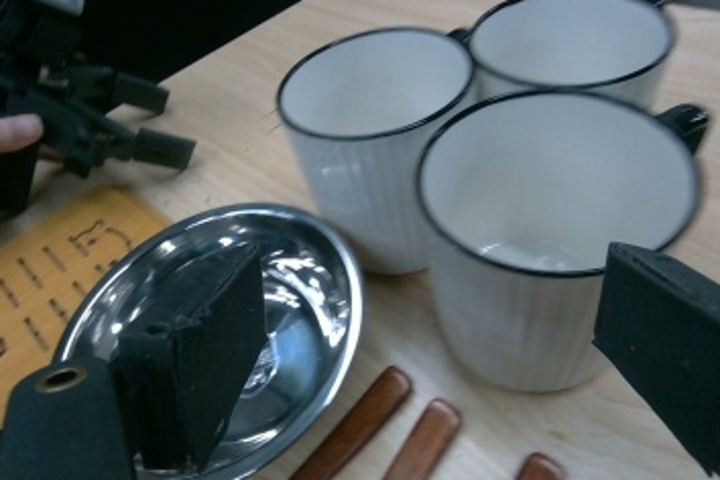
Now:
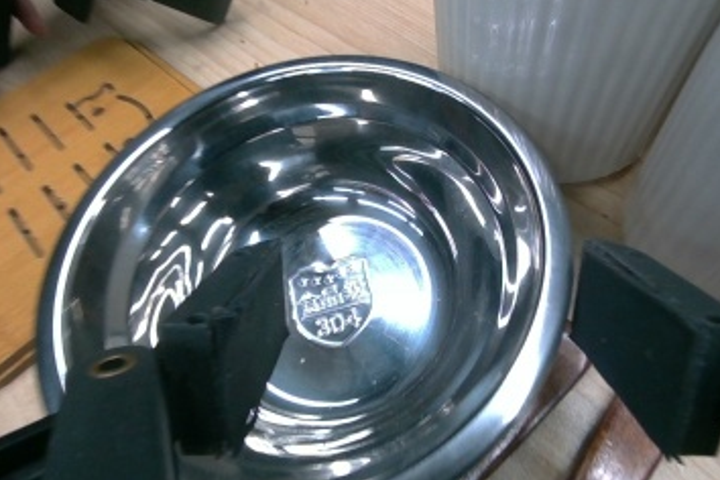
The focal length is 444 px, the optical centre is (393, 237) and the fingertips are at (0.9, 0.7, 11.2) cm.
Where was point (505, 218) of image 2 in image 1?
[339, 296]
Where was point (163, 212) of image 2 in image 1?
[129, 318]
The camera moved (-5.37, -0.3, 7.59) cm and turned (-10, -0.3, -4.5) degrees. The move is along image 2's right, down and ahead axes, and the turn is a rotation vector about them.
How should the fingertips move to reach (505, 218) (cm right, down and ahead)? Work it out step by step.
In image 1: (339, 296)
Lens distortion: small
With the camera's turn undone = (339, 296) rotated by (10, 0.3, 4.5) degrees = (340, 214)
Disparity in x = 340 − 505 = -165 px
Pixels from centre = 340 − 393 = -53 px
Depth = (focal length × move right − pixels from centre × move ahead) / disparity = (444 × (-5.37) − (-53) × 7.59) / (-165) = (-2384.28 − (-402.27)) / (-165) = -1982.01 / (-165) = 12.0 cm
Right of the camera = (x − centre x) × depth / focal length = (505 − 393) × 12.0 / 444 = 3.0 cm
Down from the camera = (y − centre y) × depth / focal length = (218 − 237) × 12.0 / 444 = -0.5 cm
Offset = (right, down, depth) − fingertips = (3.0, -0.5, 12.0) − (0.9, 0.7, 11.2) = (2.1, -1.2, 0.8) cm
If I closed now, would that point be between the fingertips? maybe
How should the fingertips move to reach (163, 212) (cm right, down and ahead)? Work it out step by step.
In image 1: (129, 318)
Lens distortion: small
With the camera's turn undone = (129, 318) rotated by (10, 0.3, 4.5) degrees = (133, 219)
Disparity in x = 133 − 163 = -30 px
Pixels from centre = 133 − 393 = -260 px
Depth = (focal length × move right − pixels from centre × move ahead) / disparity = (444 × (-5.37) − (-260) × 7.59) / (-30) = (-2384.28 − (-1973.4)) / (-30) = -410.88 / (-30) = 13.7 cm
Right of the camera = (x − centre x) × depth / focal length = (163 − 393) × 13.7 / 444 = -7.1 cm
Down from the camera = (y − centre y) × depth / focal length = (212 − 237) × 13.7 / 444 = -0.8 cm
Offset = (right, down, depth) − fingertips = (-7.1, -0.8, 13.7) − (0.9, 0.7, 11.2) = (-8.0, -1.5, 2.5) cm
If I closed now, would that point be between the fingertips? no
